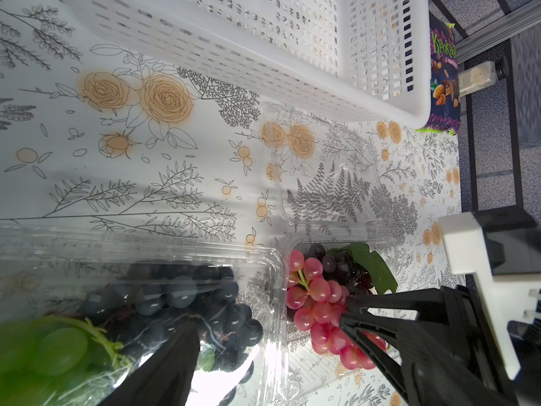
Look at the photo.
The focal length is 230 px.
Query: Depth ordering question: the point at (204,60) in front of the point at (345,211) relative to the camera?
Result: Yep.
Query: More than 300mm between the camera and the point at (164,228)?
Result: Nope.
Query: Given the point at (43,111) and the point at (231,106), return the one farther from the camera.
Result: I'd go with the point at (231,106).
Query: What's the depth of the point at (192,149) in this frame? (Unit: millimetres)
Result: 218mm.
